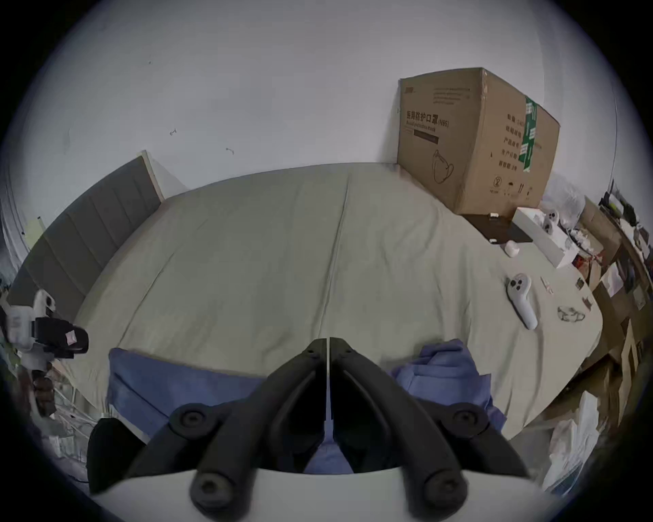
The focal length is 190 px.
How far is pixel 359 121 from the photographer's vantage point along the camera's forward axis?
2.695ft

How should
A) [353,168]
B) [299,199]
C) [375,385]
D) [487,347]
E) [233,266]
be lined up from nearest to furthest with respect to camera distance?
[375,385] → [487,347] → [233,266] → [299,199] → [353,168]

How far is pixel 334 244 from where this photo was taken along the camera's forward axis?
44.3 cm

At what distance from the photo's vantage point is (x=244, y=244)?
471 mm

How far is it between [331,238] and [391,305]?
22.1cm

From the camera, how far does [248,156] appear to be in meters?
0.898

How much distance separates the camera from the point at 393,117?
2.622 feet

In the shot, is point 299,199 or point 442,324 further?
point 299,199

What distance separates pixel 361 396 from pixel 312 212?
1.763 ft

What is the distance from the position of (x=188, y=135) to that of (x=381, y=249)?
116.6 cm

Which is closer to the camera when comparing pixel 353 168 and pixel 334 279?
pixel 334 279

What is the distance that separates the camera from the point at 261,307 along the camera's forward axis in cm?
32.9

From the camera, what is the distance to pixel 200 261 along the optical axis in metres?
0.435

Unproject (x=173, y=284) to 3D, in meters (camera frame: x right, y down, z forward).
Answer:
(-0.379, 0.057, 0.379)

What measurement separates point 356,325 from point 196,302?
323 millimetres

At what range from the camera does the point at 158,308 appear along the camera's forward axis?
32.6cm

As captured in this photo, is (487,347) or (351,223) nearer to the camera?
(487,347)

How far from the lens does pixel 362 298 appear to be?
331mm

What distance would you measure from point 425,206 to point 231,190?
32.40 inches

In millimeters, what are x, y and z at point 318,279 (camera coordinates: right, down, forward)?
(-15, 35, 369)

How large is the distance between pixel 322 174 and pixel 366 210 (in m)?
0.386

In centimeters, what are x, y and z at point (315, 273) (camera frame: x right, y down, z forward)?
(-2.2, 2.3, 38.2)

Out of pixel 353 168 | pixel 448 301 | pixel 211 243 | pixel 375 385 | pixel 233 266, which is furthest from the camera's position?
pixel 353 168
